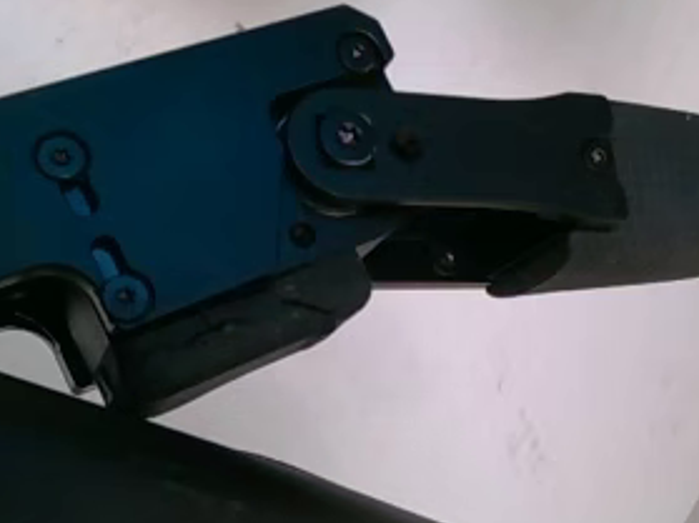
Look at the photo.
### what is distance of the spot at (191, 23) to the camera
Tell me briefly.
From the lens, the spot at (191, 23) is about 30 centimeters away.

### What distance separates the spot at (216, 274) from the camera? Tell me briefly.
From the viewpoint of this photo, the spot at (216, 274) is 8 centimeters away.

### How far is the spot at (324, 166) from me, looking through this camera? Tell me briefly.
The camera is separated from the spot at (324, 166) by 9 centimeters.

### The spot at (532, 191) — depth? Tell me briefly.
The range from the camera to the spot at (532, 191) is 10 centimeters.

